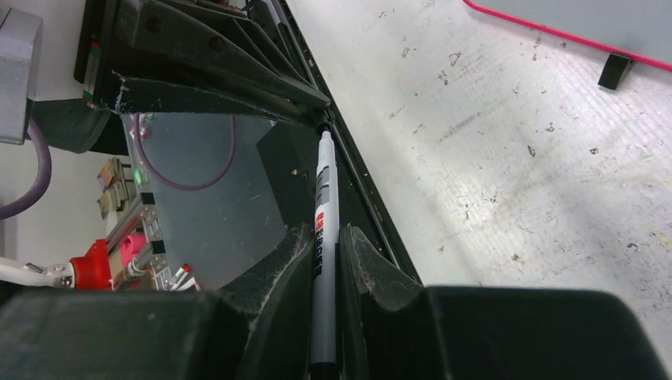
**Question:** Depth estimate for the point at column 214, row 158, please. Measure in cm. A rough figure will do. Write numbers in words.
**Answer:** Sixty-three centimetres

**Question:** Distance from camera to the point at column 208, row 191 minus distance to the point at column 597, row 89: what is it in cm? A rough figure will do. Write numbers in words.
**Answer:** Thirty-seven centimetres

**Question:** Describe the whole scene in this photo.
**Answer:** A dark gripper holds a slim white marker upright in front of a scuffed white surface covered in small dark marks. A black mechanical arm-like part reaches in from the upper left, near a purple cable and some red and pink items. A grey panel with a bright pinkish-red edge is at the upper right.

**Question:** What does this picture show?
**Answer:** It shows a close-up view from a robot's gripper as it grasps a marker beside a marked-up white surface, with black mechanical parts and a purple cable nearby.

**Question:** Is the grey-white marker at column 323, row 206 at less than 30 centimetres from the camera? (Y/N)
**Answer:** Y

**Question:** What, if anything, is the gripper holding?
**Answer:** It is holding a white marker with dark and red printing.

